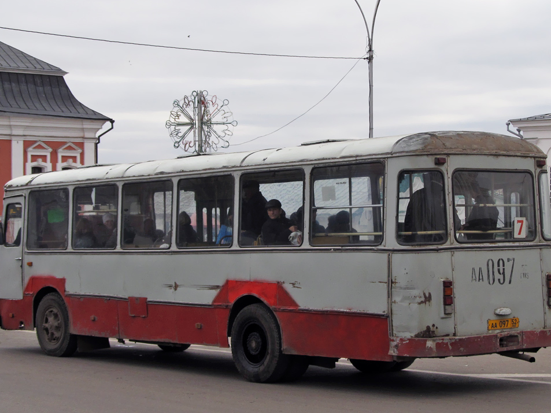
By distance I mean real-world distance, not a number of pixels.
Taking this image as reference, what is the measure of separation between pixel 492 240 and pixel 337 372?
3264mm

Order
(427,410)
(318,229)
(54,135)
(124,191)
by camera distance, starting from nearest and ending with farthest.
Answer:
1. (427,410)
2. (318,229)
3. (124,191)
4. (54,135)

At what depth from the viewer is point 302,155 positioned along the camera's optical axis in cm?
1061

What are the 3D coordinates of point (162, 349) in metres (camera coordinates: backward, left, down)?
(-15.31, 1.90, 2.39)

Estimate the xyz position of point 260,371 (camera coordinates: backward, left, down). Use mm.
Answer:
(-10704, 176, 1939)

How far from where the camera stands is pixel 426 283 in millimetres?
9232

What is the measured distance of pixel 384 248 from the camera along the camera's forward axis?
9466mm

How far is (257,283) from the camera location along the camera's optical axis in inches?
428

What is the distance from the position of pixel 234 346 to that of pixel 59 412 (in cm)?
282

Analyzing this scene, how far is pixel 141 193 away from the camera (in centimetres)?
1285

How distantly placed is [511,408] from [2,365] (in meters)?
7.29

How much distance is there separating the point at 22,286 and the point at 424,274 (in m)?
8.09

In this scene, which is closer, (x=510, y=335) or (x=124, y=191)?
(x=510, y=335)

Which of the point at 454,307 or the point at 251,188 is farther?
the point at 251,188

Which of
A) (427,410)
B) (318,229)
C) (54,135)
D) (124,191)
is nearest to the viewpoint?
(427,410)

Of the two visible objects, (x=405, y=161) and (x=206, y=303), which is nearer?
(x=405, y=161)

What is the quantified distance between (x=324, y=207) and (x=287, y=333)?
1.52 meters

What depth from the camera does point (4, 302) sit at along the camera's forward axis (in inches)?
604

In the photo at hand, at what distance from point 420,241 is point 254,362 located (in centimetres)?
277

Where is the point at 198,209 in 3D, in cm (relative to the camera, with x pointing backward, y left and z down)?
(-1189, 101, 5)

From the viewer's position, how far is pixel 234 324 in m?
11.1

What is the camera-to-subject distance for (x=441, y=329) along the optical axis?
9.21 meters

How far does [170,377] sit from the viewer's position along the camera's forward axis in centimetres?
1160
